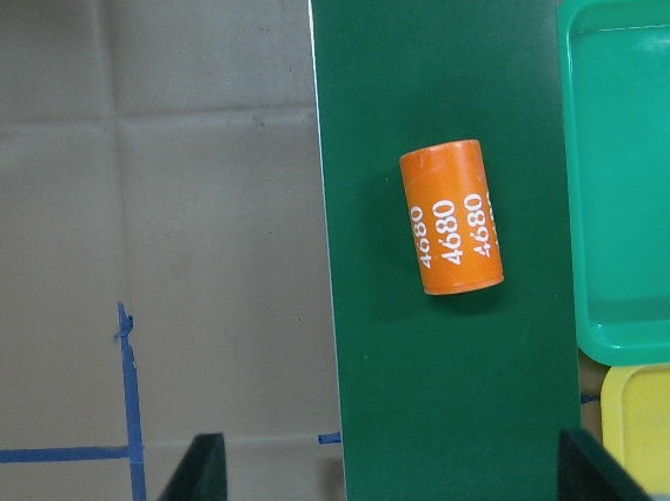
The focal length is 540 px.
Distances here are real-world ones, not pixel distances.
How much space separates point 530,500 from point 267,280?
228 mm

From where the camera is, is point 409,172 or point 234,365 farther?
point 234,365

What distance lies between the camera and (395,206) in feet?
1.075

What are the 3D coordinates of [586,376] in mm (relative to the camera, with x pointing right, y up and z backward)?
(187, -94, -400)

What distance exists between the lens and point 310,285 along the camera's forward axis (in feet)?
1.331

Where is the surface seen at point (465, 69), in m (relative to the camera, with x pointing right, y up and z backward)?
(0.078, 0.109, -0.323)

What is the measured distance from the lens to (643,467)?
403 mm

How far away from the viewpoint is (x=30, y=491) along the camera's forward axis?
1.388 feet

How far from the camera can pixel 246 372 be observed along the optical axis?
0.412 metres

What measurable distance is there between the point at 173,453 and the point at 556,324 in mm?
293

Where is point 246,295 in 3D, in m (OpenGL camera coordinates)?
(-0.066, -0.034, -0.408)

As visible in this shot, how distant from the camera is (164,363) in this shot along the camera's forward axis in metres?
0.414

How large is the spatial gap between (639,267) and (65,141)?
0.434 metres

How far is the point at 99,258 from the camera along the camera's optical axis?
16.21 inches

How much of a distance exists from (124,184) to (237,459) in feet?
0.732

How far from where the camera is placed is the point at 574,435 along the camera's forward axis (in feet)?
0.449

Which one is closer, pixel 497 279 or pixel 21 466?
pixel 497 279

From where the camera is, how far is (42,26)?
1.328 feet

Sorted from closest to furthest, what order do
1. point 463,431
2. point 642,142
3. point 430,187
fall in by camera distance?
point 430,187 < point 463,431 < point 642,142

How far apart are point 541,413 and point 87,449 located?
33.0cm

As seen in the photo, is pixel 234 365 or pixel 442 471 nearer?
pixel 442 471

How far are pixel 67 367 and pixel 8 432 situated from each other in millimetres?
68

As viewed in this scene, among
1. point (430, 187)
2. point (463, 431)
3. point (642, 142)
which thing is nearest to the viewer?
point (430, 187)
